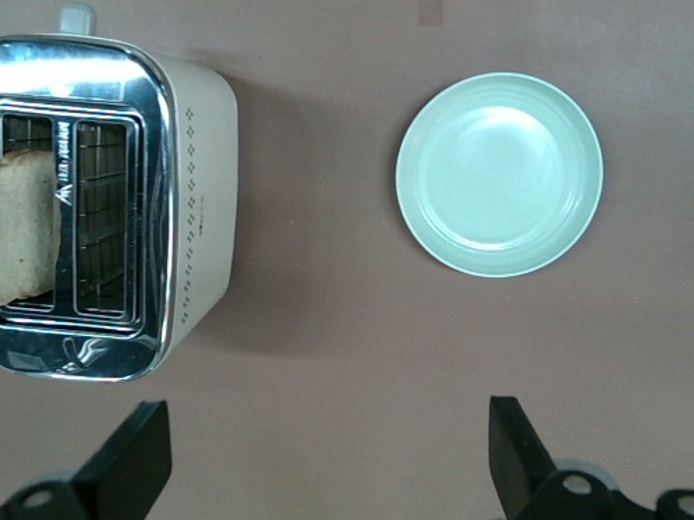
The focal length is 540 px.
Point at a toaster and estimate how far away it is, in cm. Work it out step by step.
Pixel: (137, 127)
Endpoints: (98, 38), (98, 379)
Size in the image = 379 - 38 = 341 px
Real size ~ 24.5 cm
Distance = focal length * real size / size in the image = 540 * 24.5 / 341 = 38.8 cm
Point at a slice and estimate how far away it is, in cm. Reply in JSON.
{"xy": [4, 220], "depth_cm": 35.7}
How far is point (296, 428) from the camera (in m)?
0.595
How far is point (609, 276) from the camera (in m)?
0.558
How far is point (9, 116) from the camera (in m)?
0.369
